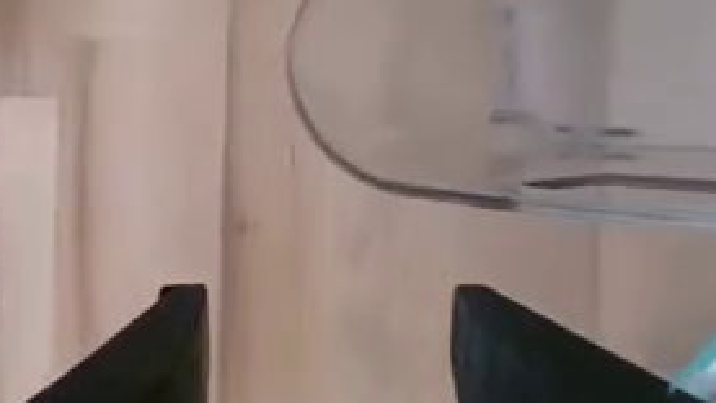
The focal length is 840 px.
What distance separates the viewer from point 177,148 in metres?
0.331

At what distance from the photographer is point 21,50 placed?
36.9 centimetres

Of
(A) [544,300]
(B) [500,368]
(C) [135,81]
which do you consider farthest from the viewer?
(C) [135,81]

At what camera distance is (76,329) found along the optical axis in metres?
0.363

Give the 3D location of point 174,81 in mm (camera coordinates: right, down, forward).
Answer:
(-74, -48, 329)

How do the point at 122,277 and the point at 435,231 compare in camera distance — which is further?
the point at 122,277

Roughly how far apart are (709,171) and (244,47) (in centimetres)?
16.4

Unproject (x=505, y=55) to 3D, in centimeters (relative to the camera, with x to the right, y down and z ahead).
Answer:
(4.5, -4.6, 26.9)

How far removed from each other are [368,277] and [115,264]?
120 millimetres

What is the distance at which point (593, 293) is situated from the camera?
10.28 inches

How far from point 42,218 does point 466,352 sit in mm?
310

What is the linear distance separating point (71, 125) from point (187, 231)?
78 mm

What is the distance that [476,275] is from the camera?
277mm

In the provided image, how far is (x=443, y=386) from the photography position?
0.285 meters

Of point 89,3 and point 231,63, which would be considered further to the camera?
point 89,3

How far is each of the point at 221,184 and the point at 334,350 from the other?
77 mm

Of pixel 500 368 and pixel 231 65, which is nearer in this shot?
pixel 500 368

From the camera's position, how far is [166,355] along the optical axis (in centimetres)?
8.2

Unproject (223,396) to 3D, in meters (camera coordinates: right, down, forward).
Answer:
(-0.054, 0.077, 0.328)

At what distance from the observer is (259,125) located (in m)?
0.312

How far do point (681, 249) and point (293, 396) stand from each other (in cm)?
14.4

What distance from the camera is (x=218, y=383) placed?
1.076 ft

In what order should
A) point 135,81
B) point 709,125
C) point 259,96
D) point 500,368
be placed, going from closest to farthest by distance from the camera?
1. point 500,368
2. point 709,125
3. point 259,96
4. point 135,81
